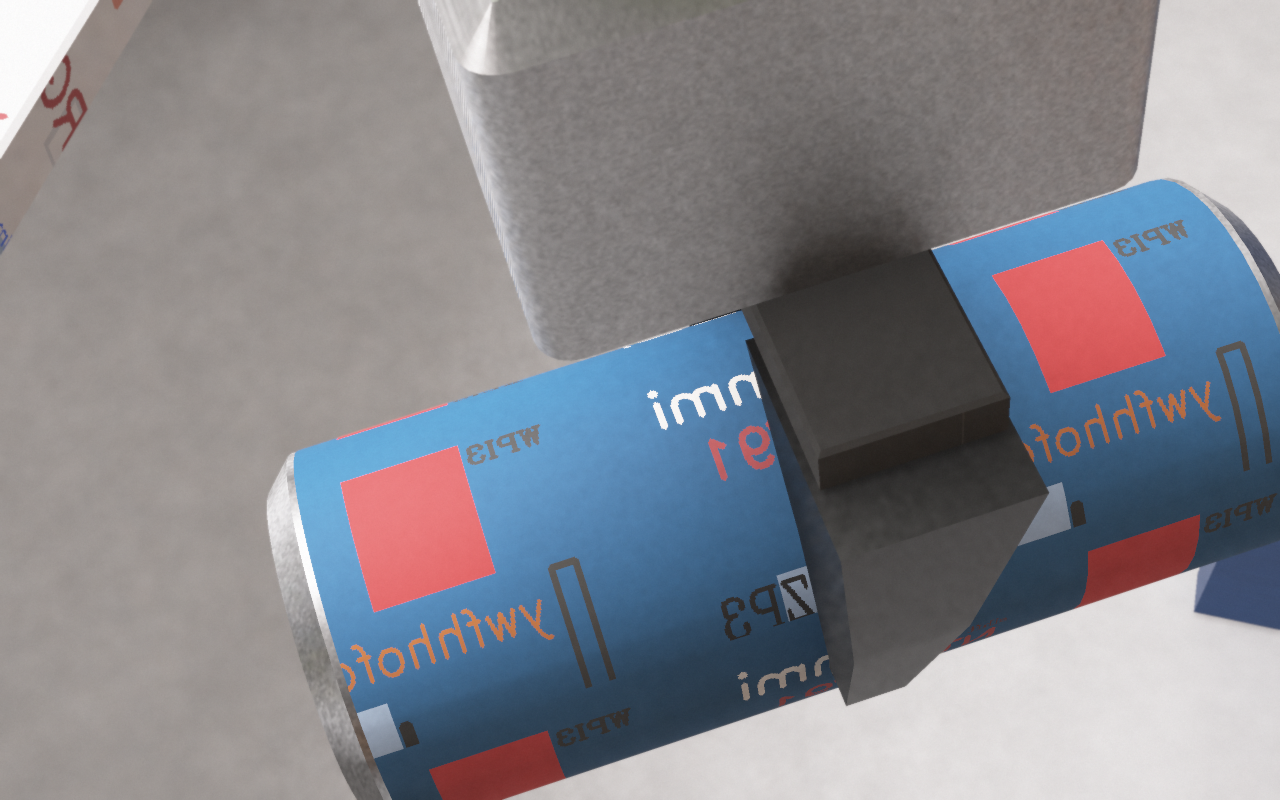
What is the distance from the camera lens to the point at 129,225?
1.683 m

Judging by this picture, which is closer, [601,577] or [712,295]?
[712,295]

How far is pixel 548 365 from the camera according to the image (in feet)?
5.188

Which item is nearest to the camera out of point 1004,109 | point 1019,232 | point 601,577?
point 1004,109

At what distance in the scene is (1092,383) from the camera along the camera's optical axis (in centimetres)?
23.1

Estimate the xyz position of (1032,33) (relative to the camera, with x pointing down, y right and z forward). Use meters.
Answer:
(-0.030, 0.032, 0.151)

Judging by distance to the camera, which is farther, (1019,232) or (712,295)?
(1019,232)

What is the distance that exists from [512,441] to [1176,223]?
3.58 inches

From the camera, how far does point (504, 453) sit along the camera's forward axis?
0.764 ft

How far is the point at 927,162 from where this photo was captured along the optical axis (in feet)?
0.523

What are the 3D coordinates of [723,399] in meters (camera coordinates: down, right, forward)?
(0.000, 0.011, 0.233)

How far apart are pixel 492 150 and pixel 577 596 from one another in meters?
0.092

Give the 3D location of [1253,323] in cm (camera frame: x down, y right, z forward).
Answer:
(-1.0, 7.7, 23.3)

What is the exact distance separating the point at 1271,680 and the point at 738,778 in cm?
41.1

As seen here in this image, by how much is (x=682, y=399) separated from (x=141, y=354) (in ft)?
4.695

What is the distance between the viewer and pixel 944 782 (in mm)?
1352

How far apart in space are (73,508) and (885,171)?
1435mm

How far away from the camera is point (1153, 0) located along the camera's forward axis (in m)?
0.153

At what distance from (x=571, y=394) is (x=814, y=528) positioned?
0.066 m

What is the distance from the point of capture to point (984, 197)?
16.5 cm

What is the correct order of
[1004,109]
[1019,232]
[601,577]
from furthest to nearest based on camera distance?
[1019,232]
[601,577]
[1004,109]

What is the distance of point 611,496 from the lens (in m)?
0.228
